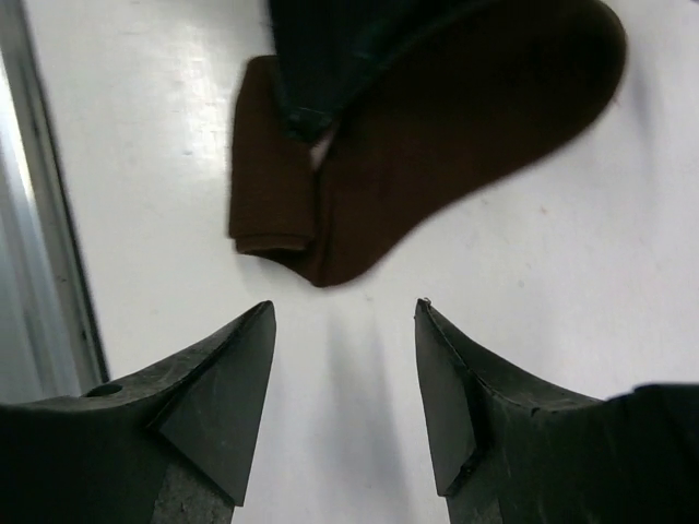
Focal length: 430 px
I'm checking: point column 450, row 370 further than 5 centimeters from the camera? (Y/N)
Y
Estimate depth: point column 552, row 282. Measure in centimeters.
22.4 centimeters
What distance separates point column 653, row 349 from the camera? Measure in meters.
0.229 meters
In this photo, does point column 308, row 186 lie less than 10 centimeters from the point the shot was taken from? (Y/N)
N
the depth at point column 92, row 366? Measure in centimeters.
21.6 centimeters
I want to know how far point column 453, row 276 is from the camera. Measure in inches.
8.7 inches
